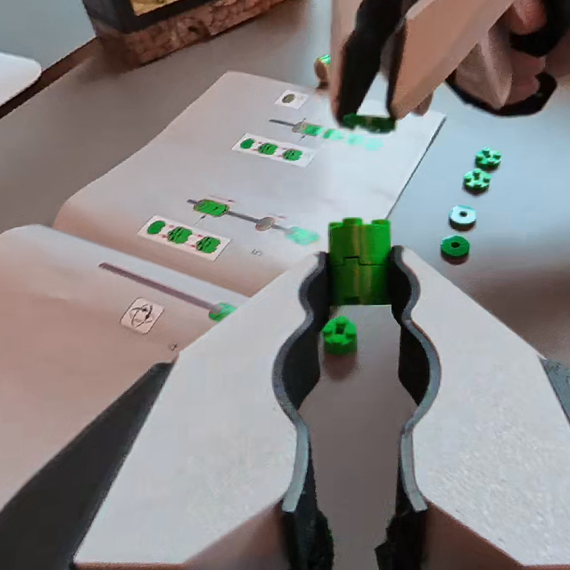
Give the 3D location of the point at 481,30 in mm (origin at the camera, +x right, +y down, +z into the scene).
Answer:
(59, -74, 155)

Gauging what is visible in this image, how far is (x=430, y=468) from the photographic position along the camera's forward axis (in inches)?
2.84

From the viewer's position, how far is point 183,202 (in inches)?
13.25

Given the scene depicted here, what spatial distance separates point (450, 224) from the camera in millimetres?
299

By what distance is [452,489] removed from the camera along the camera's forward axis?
0.069 metres

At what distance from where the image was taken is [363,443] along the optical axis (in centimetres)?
22.3

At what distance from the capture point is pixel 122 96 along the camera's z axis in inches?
17.02

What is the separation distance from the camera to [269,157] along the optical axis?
0.361m

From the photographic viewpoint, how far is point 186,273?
0.294 metres

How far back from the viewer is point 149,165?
0.366 metres

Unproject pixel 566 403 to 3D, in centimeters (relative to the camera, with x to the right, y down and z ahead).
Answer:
(4.5, 1.9, 7.9)
